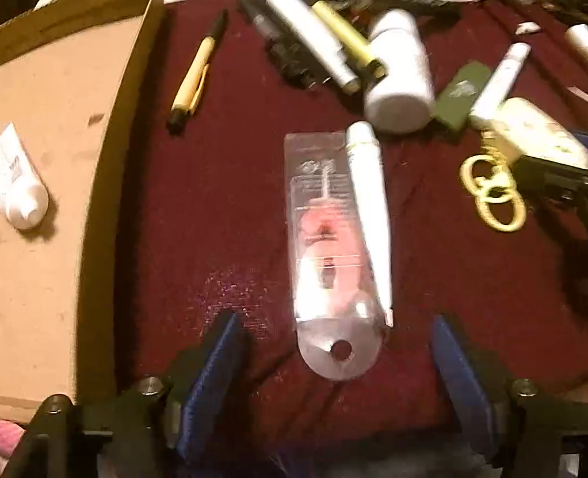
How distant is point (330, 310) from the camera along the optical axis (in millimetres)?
121

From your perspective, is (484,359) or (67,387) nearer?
(484,359)

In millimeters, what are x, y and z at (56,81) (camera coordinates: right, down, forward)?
(-179, -109, 198)

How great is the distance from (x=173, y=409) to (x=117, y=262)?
89 mm

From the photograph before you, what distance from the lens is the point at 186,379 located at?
3.30 inches

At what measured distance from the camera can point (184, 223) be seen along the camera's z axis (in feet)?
0.496

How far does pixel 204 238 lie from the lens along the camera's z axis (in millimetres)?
148

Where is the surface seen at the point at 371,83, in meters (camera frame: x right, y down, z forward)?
(0.036, -0.074, 0.155)

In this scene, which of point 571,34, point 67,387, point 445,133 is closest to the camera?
point 67,387

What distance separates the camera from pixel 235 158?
0.165 metres

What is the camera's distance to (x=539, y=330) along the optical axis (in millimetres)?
126

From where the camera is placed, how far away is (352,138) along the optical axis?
0.487 feet

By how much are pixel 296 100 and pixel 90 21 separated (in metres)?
0.217

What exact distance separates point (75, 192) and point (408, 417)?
0.592 feet

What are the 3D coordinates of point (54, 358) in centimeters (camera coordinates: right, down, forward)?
(-10.3, 5.1, 11.9)

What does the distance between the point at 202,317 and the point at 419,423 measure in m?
0.092

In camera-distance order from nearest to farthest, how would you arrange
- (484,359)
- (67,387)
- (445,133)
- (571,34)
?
(484,359)
(67,387)
(445,133)
(571,34)

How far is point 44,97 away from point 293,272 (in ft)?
0.716

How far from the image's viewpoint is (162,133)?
0.571 feet

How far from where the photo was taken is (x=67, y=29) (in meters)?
0.225

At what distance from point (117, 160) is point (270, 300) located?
0.309ft

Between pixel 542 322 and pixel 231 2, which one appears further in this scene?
pixel 231 2

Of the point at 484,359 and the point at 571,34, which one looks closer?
the point at 484,359
